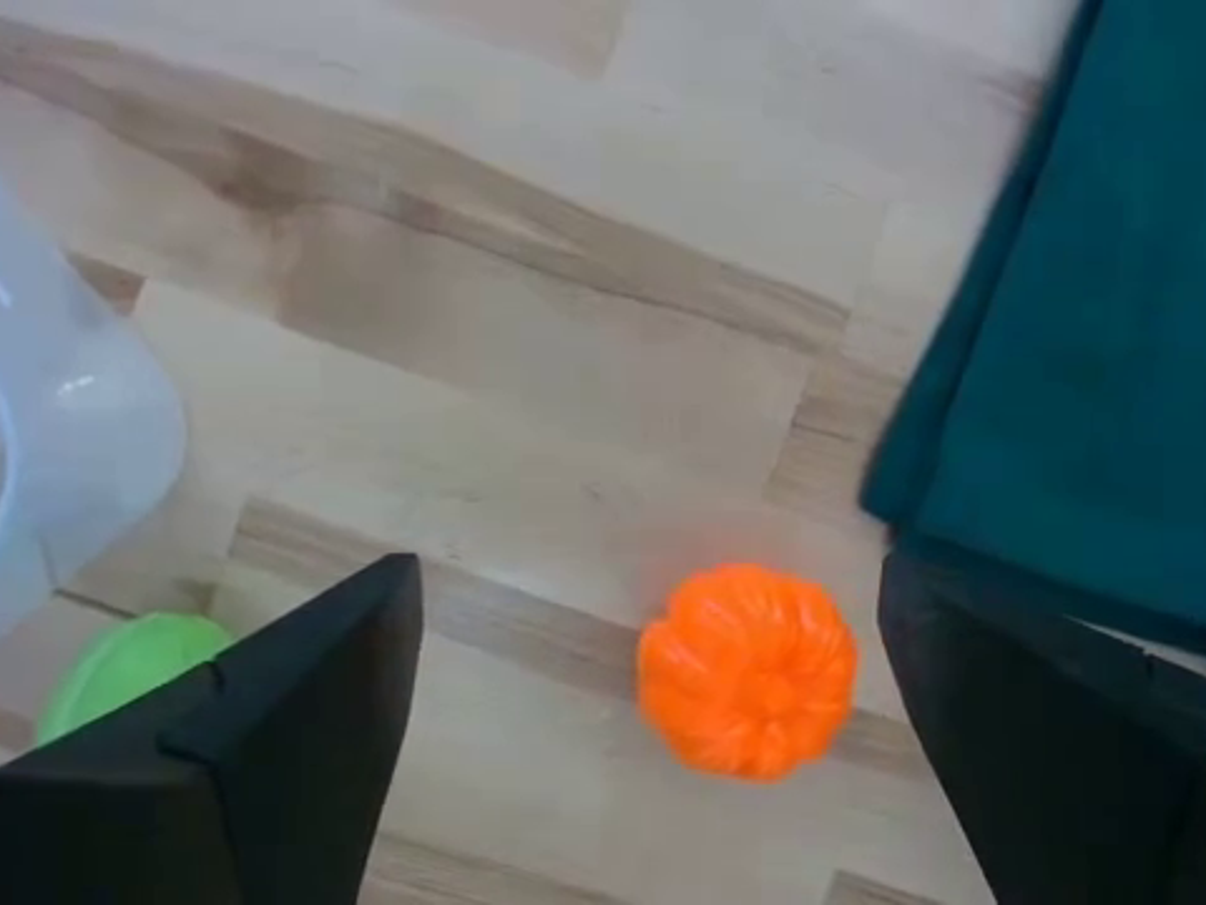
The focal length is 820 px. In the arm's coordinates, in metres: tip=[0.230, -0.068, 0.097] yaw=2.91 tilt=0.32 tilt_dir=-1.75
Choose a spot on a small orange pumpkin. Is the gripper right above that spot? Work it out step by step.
Small orange pumpkin: at (747, 654)
Spot straight below the gripper: (641, 501)
Gap right in the image ≈ 0.023 m
Gap up in the image ≈ -0.031 m
Image right, in the arm's axes = (cos(yaw), sin(yaw)) = (cos(2.91), sin(2.91)) = (-0.973, 0.230)
Image up, in the arm's axes = (-sin(yaw), cos(yaw)) = (-0.230, -0.973)
Move = gap right · image right + gap up · image up = 0.023 · (-0.973, 0.230) + (-0.031) · (-0.230, -0.973) = (-0.015, 0.035) m
Target = tip + move = (0.230, -0.068) + (-0.015, 0.035) = (0.215, -0.033) m
Length of the move = √((-0.015)² + 0.035²) = 0.038 m
Lined up (within 0.02 m)? 0.038 ≥ 0.02, so no
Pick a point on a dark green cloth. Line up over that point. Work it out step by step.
Dark green cloth: at (1134, 443)
Spot straight below the gripper: (641, 501)
Gap right in the image ≈ 0.129 m
Gap up in the image ≈ 0.017 m
Image right, in the arm's axes = (cos(yaw), sin(yaw)) = (cos(2.91), sin(2.91)) = (-0.973, 0.230)
Image up, in the arm's axes = (-sin(yaw), cos(yaw)) = (-0.230, -0.973)
Move = gap right · image right + gap up · image up = 0.129 · (-0.973, 0.230) + 0.017 · (-0.230, -0.973) = (-0.129, 0.013) m
Target = tip + move = (0.230, -0.068) + (-0.129, 0.013) = (0.101, -0.055) m
Length of the move = √((-0.129)² + 0.013²) = 0.130 m
Lined up before moving (within 0.02 m)? 0.130 ≥ 0.02, so no
